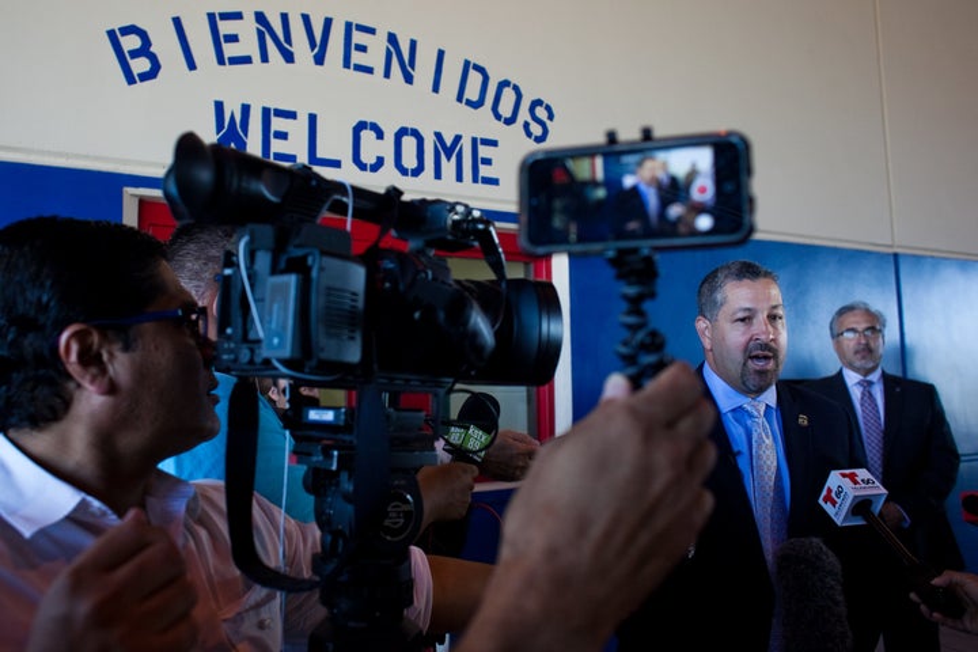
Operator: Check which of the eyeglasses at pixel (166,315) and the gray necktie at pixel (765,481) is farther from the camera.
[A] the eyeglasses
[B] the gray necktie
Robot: B
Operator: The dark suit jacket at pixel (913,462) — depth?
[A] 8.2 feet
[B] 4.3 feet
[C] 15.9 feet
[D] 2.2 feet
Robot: A
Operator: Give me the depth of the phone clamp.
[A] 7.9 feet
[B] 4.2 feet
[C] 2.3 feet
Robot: C
